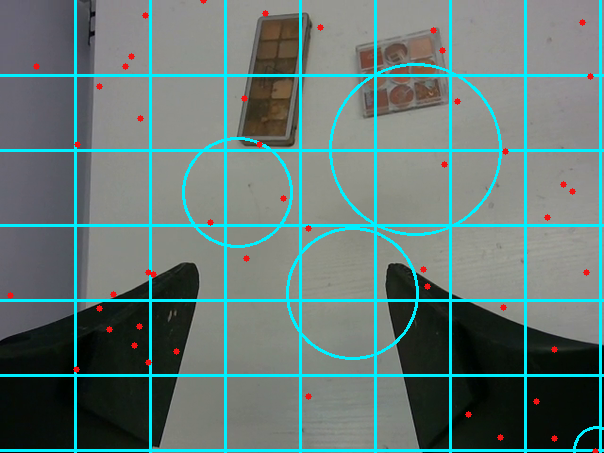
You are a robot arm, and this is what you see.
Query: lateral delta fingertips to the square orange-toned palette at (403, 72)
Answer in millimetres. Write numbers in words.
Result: Right eighty-nine millimetres.
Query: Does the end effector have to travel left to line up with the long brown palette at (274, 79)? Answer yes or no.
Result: Yes.
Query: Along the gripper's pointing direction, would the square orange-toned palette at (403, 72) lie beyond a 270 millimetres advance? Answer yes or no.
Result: No.
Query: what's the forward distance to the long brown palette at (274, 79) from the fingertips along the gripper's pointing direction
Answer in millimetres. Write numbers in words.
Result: Two hundred thirty-seven millimetres.
